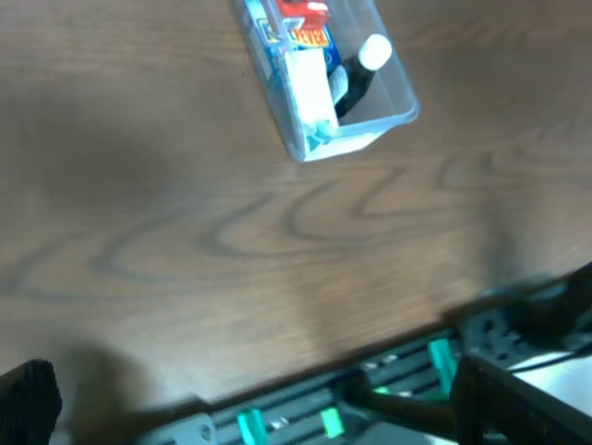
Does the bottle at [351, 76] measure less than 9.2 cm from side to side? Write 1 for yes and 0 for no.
1
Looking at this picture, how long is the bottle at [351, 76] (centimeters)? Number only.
8.4
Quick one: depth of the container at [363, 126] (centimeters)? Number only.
43.7
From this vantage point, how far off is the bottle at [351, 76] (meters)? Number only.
0.476
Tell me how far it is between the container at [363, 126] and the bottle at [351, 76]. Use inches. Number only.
3.1
